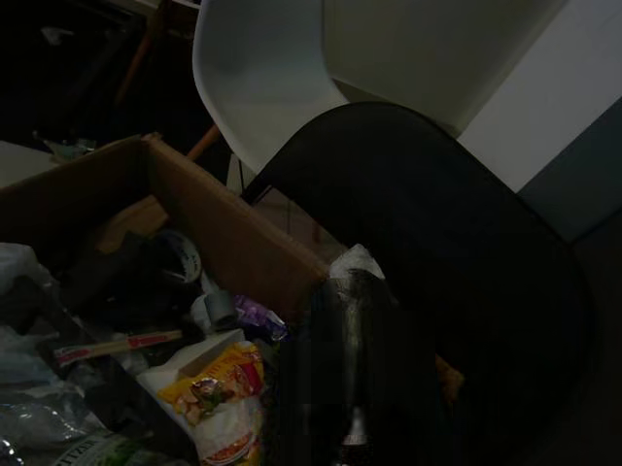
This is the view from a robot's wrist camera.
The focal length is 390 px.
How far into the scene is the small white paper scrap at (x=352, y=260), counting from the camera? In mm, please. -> Maybe 105 mm.
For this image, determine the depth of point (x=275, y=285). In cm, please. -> Roughly 43.0 cm from the viewpoint.
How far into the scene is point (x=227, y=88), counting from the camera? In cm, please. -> Point (x=227, y=88) sits about 84.5 cm away.
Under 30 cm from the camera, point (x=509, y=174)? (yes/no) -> no
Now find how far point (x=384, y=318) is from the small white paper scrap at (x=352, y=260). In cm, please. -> Estimated: 2.8 cm.
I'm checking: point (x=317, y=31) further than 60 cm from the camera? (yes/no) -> yes
